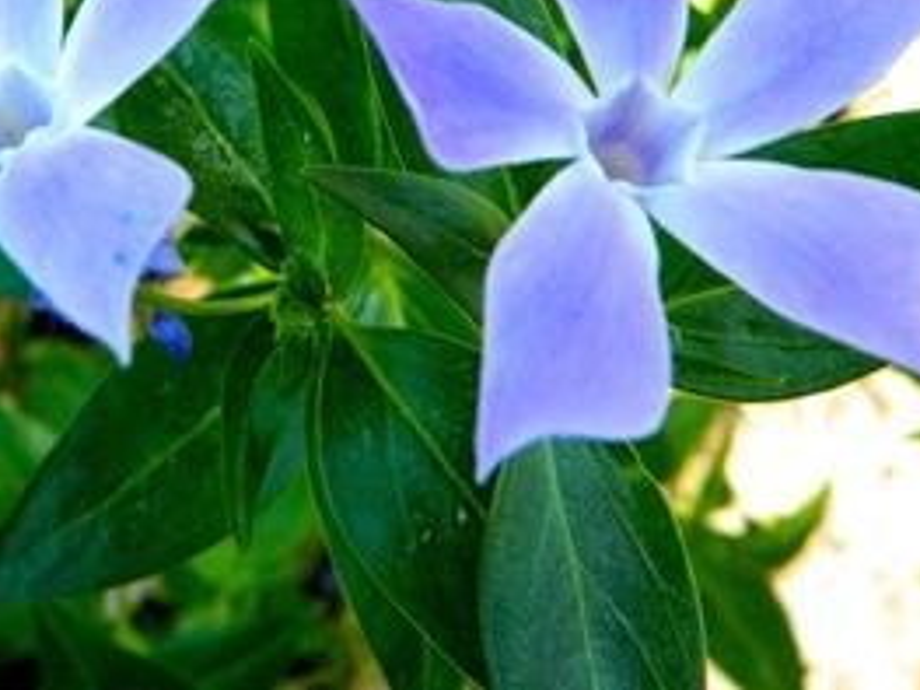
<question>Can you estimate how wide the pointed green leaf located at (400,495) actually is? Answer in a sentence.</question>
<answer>Edge to edge, the pointed green leaf located at (400,495) spans 12 millimetres.</answer>
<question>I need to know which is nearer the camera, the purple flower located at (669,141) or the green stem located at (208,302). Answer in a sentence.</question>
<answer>Checking the purple flower located at (669,141) against the green stem located at (208,302), the one with less depth is the purple flower.</answer>
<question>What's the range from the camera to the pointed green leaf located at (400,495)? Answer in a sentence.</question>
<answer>The camera depth at the pointed green leaf located at (400,495) is 204 millimetres.</answer>
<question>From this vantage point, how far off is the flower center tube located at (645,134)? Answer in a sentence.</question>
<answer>The distance between the lens and the flower center tube located at (645,134) is 186 millimetres.</answer>
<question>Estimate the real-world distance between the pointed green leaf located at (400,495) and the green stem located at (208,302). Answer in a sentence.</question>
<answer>distance from the pointed green leaf located at (400,495) to the green stem located at (208,302) is roughly 23 millimetres</answer>
